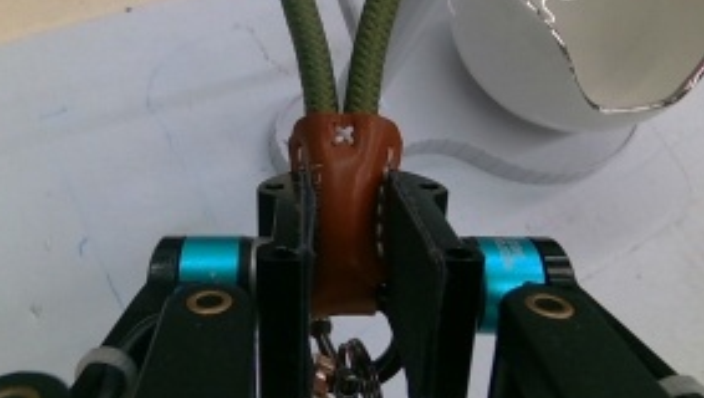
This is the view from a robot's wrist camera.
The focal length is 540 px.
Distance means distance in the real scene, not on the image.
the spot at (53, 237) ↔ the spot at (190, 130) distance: 3.3 in.
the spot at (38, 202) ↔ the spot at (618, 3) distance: 12.8 in.
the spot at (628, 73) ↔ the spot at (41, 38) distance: 12.5 in.
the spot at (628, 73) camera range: 12.4 in.
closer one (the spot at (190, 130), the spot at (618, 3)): The spot at (190, 130).
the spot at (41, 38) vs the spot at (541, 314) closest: The spot at (541, 314).
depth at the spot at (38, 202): 9.3 in.
